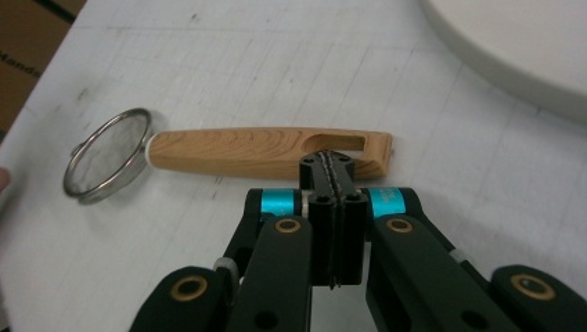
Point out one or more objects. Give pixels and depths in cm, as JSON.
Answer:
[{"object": "handle", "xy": [249, 150], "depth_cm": 11.7}]

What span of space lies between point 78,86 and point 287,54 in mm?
274

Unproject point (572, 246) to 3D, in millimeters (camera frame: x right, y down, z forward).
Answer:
(71, 21, 76)

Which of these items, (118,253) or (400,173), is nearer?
(400,173)

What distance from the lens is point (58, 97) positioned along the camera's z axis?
337mm

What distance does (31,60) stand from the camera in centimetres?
145.3

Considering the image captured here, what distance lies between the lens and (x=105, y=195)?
0.191m

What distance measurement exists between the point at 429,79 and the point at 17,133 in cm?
47.4

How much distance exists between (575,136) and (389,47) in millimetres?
70

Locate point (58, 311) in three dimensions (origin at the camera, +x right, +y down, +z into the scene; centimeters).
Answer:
(-14.8, 9.3, 18.9)

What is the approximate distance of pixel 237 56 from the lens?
18.1 cm

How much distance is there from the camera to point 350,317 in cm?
9.7

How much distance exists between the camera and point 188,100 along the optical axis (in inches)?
7.59

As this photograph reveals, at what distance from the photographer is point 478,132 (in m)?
0.096

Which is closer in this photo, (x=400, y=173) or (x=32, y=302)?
(x=400, y=173)

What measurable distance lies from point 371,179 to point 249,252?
0.147ft

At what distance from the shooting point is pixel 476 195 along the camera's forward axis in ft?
0.296

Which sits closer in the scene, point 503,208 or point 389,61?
point 503,208
